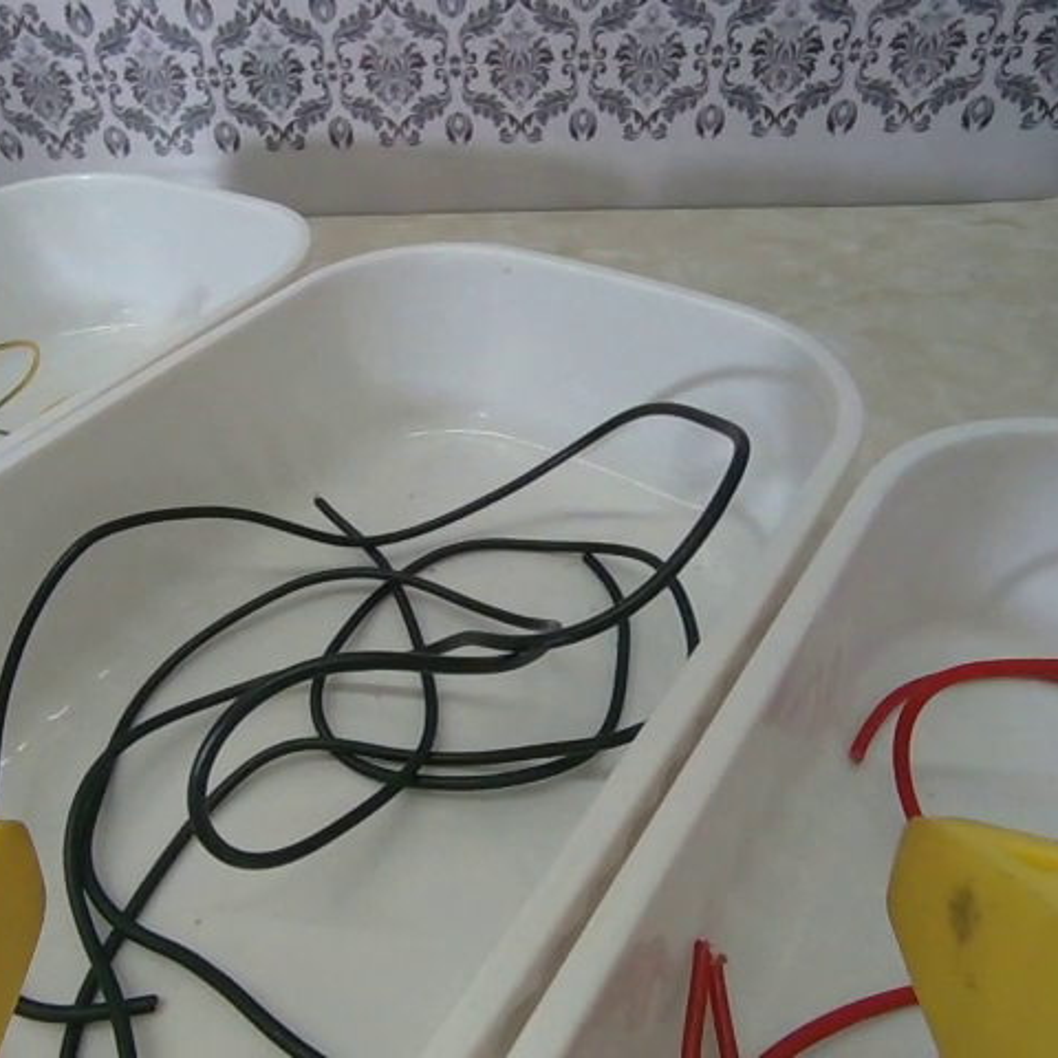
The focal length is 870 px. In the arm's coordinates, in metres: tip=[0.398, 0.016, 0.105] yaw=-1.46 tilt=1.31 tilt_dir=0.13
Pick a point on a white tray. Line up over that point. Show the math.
White tray: at (999, 538)
Spot straight below the gripper: (483, 965)
Offset right in the picture ≈ 0.120 m
Offset up in the picture ≈ 0.102 m
Picture right, in the arm's axes = (cos(yaw), sin(yaw)) = (cos(-1.46), sin(-1.46)) = (0.111, -0.994)
Picture up, in the arm's axes = (-sin(yaw), cos(yaw)) = (0.994, 0.111)
Move = offset right × picture right + offset up × picture up = 0.120 × (0.111, -0.994) + 0.102 × (0.994, 0.111) = (0.115, -0.108) m
Target = tip + move = (0.398, 0.016) + (0.115, -0.108) = (0.513, -0.092) m
Length of the move = √(0.115² + (-0.108)²) = 0.158 m
Lined up before moving (within 0.02 m)? 0.158 ≥ 0.02, so no
